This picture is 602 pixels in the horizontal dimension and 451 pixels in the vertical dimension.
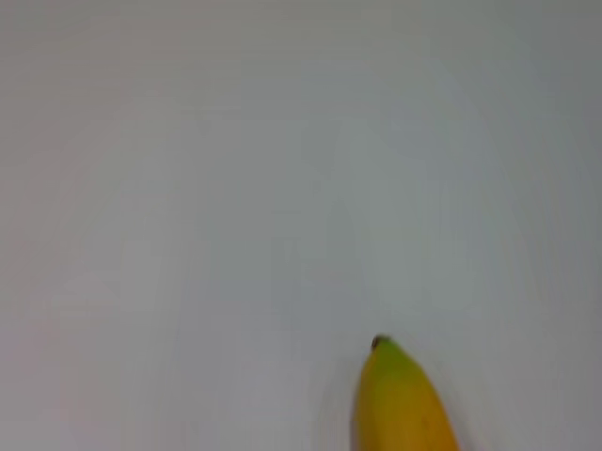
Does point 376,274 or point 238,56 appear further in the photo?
point 238,56

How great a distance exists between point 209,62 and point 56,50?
0.369ft

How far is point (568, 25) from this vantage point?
1.538 ft

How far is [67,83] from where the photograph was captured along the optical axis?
1.338 ft

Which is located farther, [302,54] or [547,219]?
[302,54]

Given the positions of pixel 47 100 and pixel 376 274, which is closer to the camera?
pixel 376 274

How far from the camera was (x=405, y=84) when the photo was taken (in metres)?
0.419

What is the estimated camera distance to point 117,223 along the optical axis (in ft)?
1.134

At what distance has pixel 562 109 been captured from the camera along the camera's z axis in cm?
40.8

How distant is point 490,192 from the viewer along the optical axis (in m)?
0.363

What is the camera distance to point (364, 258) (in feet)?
1.107

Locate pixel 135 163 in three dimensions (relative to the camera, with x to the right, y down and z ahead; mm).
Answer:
(-102, -42, 371)

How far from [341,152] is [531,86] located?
6.15 inches

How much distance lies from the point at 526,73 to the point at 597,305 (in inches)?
7.48

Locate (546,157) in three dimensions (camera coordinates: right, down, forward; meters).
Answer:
(0.165, -0.047, 0.380)

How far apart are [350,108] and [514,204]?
0.129 meters

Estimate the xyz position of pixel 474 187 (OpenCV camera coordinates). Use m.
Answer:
(0.114, -0.026, 0.366)

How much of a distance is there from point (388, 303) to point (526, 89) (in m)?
0.208

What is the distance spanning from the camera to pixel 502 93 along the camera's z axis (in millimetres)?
417

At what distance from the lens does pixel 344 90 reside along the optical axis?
0.413m

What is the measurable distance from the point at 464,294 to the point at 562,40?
253mm
